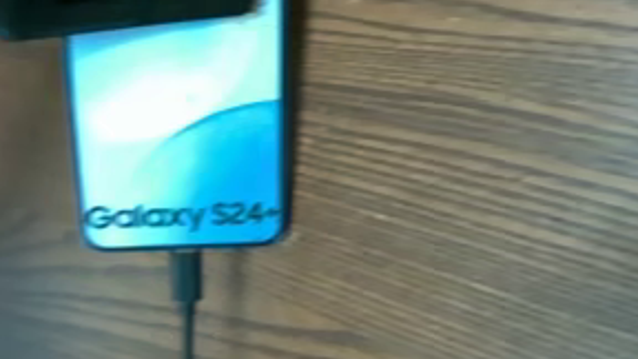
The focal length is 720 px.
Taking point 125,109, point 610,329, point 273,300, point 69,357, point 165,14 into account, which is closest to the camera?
point 610,329

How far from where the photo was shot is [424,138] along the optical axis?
0.242 meters

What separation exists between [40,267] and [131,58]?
19.9 centimetres

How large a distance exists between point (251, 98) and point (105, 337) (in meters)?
0.180

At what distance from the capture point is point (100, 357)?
38.0 centimetres

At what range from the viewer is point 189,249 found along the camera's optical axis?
0.279 meters

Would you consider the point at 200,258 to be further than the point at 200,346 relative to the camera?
No

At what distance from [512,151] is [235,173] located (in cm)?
10.3

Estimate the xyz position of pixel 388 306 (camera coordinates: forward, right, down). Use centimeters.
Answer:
(25.7, 2.5, 4.6)

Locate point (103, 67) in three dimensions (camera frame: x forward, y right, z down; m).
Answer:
(0.258, -0.075, -0.039)

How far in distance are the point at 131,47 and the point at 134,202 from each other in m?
0.056

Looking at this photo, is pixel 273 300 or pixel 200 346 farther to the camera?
pixel 200 346

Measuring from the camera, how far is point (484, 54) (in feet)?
0.740

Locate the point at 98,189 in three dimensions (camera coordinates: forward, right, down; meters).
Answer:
(0.268, -0.080, 0.004)

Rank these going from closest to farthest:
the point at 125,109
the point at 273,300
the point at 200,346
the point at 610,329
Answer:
the point at 610,329, the point at 125,109, the point at 273,300, the point at 200,346

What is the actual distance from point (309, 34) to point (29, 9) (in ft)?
0.313

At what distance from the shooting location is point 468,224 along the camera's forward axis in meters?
0.234

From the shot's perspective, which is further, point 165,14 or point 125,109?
point 125,109

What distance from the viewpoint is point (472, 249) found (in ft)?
0.766

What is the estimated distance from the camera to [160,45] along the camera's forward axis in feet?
0.844

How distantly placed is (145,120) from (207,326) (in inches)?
4.17

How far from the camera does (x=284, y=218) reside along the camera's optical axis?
27.9 cm

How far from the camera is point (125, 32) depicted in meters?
0.256
